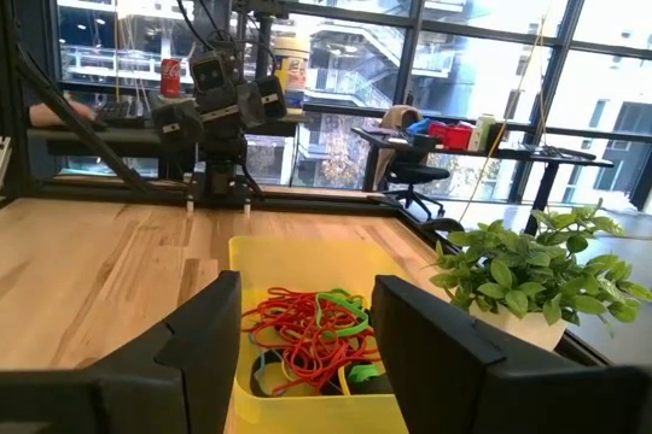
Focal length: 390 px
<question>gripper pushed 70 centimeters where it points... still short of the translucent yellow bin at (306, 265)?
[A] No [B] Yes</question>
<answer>A</answer>
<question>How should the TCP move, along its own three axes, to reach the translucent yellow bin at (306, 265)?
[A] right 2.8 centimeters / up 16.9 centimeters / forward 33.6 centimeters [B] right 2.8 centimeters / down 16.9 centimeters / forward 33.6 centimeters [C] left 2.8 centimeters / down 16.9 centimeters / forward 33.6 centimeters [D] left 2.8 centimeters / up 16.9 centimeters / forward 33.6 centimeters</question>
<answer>B</answer>
